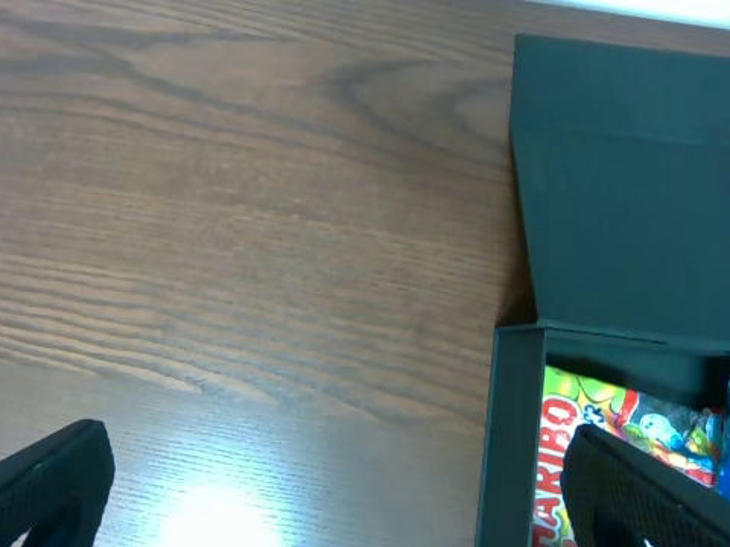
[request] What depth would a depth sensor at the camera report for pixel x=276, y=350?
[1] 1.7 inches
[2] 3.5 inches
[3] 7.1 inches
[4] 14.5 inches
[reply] [4]
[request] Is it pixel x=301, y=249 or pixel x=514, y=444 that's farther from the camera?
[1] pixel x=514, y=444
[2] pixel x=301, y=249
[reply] [2]
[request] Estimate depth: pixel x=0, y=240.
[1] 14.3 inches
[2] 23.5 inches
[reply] [1]
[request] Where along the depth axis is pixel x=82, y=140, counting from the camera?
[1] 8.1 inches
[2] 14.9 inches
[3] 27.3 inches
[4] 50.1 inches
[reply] [2]
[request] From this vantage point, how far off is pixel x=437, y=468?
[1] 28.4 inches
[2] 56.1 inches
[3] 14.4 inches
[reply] [3]
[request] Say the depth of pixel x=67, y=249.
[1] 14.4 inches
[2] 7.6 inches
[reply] [1]
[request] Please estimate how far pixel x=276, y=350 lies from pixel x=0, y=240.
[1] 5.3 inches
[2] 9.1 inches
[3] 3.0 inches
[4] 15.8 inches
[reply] [2]
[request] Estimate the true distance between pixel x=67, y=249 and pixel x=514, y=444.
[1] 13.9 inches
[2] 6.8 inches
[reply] [1]
